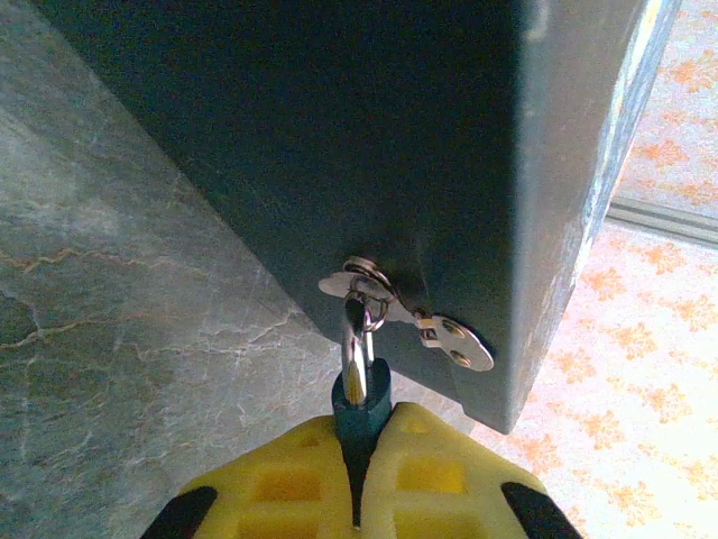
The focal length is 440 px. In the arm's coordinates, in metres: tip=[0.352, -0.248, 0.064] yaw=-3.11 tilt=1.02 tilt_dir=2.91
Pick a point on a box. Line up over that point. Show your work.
Box: at (338, 135)
Where the gripper would land: (196, 340)
Error right in the picture ≈ 0.002 m
Error up in the picture ≈ 0.064 m
Picture right, in the arm's axes = (cos(yaw), sin(yaw)) = (cos(-3.11), sin(-3.11)) = (-1.000, -0.032)
Picture up, in the arm's axes = (-sin(yaw), cos(yaw)) = (0.032, -1.000)
Move = error right × picture right + error up × picture up = 0.002 × (-1.000, -0.032) + 0.064 × (0.032, -1.000) = (0.000, -0.064) m
New position = tip + move = (0.352, -0.248) + (0.000, -0.064) = (0.352, -0.312) m
Length of the move = √(0.000² + (-0.064)²) = 0.064 m
Lined up before the move (within 0.02 m)? 0.064 ≥ 0.02, so no
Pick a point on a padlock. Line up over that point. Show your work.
Padlock: at (361, 408)
Where the gripper would land: (196, 340)
Error right in the picture ≈ -0.004 m
Error up in the picture ≈ 0.018 m (measured in the arm's xy plane; from this camera angle, the point appears below the landing spot)
Picture right, in the arm's axes = (cos(yaw), sin(yaw)) = (cos(-3.11), sin(-3.11)) = (-1.000, -0.032)
Picture up, in the arm's axes = (-sin(yaw), cos(yaw)) = (0.032, -1.000)
Move = error right × picture right + error up × picture up = -0.004 × (-1.000, -0.032) + 0.018 × (0.032, -1.000) = (0.005, -0.018) m
New position = tip + move = (0.352, -0.248) + (0.005, -0.018) = (0.357, -0.266) m
Length of the move = √(0.005² + (-0.018)²) = 0.019 m
Lined up before the move (within 0.02 m)? 0.019 < 0.02, so yes
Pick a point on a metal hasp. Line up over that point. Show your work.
Metal hasp: at (454, 340)
Where the gripper would land: (196, 340)
Error right in the picture ≈ 0.017 m
Error up in the picture ≈ 0.020 m
Picture right, in the arm's axes = (cos(yaw), sin(yaw)) = (cos(-3.11), sin(-3.11)) = (-1.000, -0.032)
Picture up, in the arm's axes = (-sin(yaw), cos(yaw)) = (0.032, -1.000)
Move = error right × picture right + error up × picture up = 0.017 × (-1.000, -0.032) + 0.020 × (0.032, -1.000) = (-0.016, -0.021) m
New position = tip + move = (0.352, -0.248) + (-0.016, -0.021) = (0.336, -0.269) m
Length of the move = √((-0.016)² + (-0.021)²) = 0.026 m
Lined up before the move (within 0.02 m)? 0.026 ≥ 0.02, so no
